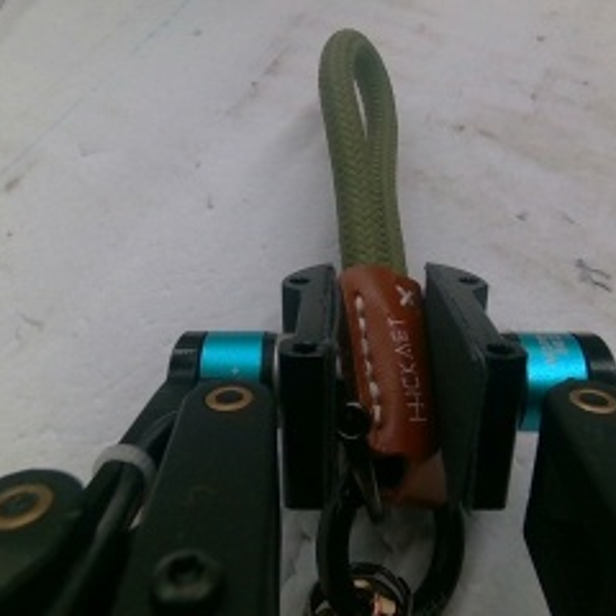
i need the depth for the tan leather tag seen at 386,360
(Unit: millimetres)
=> 87 millimetres.
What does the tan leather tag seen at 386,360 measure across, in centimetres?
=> 1.3 centimetres.
